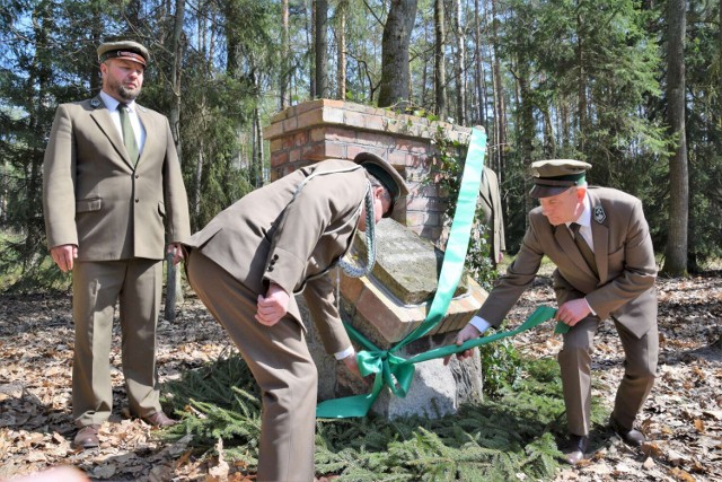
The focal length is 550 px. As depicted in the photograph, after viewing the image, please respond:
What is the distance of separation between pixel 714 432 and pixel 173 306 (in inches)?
219

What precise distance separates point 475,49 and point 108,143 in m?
21.6

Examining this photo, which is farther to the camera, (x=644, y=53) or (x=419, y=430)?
(x=644, y=53)

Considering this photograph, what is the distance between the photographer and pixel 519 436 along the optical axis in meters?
2.79

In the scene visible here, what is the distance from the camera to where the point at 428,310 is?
2.94 m

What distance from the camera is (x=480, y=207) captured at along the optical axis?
4262 mm

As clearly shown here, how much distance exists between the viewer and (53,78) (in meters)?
9.45

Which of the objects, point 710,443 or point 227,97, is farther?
point 227,97

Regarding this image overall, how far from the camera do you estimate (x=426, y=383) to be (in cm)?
302

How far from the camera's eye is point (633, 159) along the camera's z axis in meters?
11.3

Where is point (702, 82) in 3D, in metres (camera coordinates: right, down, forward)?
(7.61, -3.52, 12.30)

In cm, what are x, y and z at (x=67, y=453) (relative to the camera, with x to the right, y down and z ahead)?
(-148, 107, 279)

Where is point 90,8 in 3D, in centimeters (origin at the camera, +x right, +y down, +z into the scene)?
(-396, -340, 808)

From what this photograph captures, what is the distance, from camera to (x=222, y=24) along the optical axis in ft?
26.9

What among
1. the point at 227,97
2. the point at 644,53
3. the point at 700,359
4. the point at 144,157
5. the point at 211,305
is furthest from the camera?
the point at 644,53

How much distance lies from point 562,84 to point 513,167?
778 cm

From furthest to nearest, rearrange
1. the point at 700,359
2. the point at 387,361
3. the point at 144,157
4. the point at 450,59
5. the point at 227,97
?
the point at 450,59, the point at 227,97, the point at 700,359, the point at 144,157, the point at 387,361

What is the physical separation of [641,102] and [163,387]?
1027 centimetres

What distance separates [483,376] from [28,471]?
2.55 metres

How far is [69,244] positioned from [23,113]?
26.9 ft

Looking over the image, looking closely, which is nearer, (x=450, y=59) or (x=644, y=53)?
(x=644, y=53)

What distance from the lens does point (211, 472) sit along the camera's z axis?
97.7 inches

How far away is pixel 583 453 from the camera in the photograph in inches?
111
